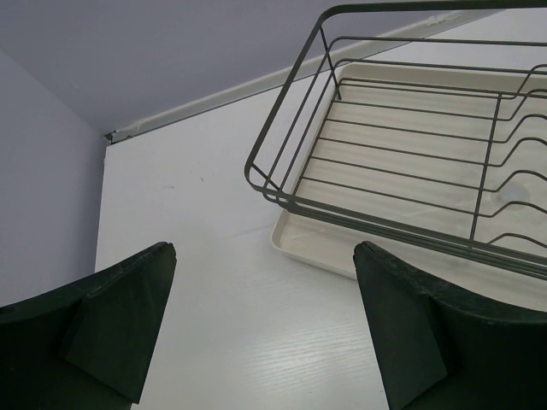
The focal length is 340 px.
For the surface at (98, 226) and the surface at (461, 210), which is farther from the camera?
The surface at (98, 226)
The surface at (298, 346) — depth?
365 millimeters
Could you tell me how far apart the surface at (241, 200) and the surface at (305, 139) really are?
121 millimeters
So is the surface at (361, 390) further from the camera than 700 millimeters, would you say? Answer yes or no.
No
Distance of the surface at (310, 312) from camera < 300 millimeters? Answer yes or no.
No
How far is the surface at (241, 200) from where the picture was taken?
468 millimeters
